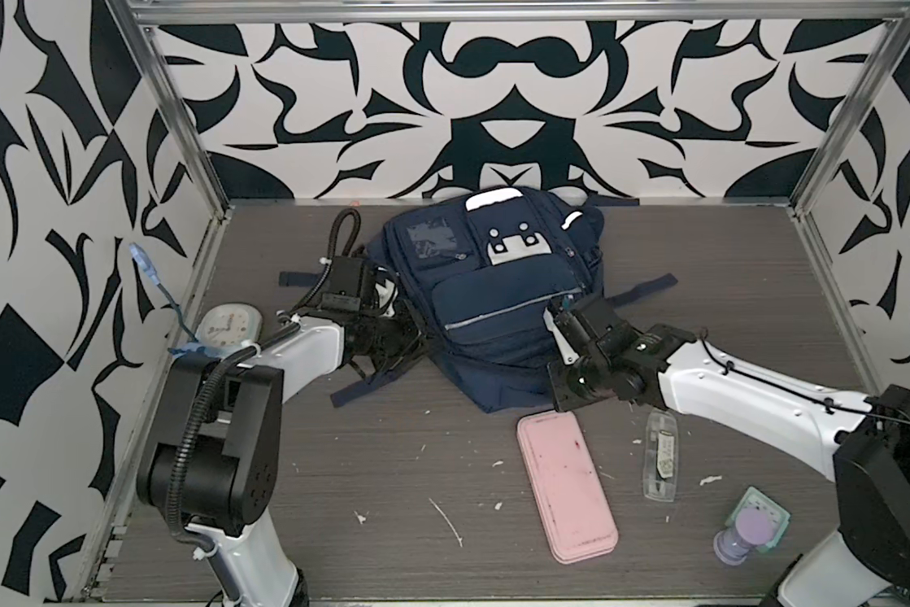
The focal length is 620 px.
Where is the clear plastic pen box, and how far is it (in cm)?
(660, 428), 92.8 cm
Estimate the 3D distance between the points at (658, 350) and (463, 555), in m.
0.41
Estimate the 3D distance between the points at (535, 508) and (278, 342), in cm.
45.7
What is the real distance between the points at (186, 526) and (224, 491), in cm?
8.1
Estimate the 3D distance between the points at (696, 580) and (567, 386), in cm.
30.8
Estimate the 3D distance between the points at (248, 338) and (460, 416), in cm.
36.6
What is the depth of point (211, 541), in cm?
53.0
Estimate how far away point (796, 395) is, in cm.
52.4
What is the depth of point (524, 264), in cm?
106.7
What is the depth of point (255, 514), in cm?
51.2
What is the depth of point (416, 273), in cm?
106.0
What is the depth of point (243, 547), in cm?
54.1
